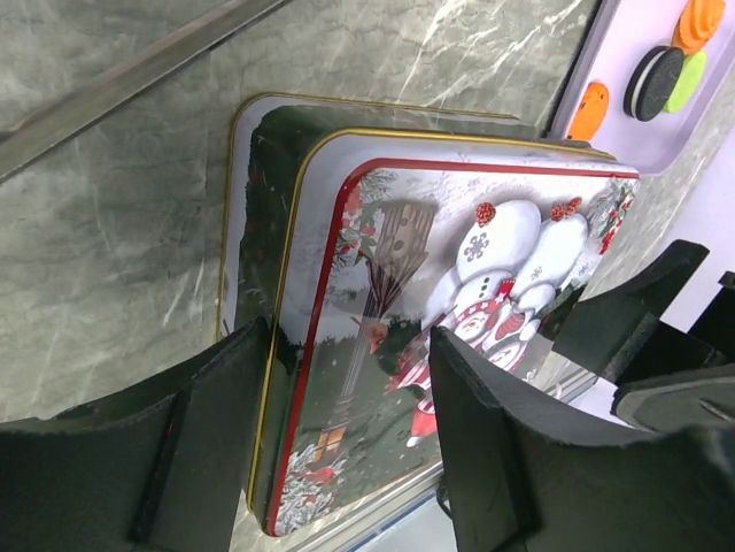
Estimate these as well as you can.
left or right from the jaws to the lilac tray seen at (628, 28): Right
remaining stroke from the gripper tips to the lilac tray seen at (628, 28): 0.20 meters
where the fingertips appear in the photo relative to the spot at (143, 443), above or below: Above
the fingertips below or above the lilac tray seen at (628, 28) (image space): Below
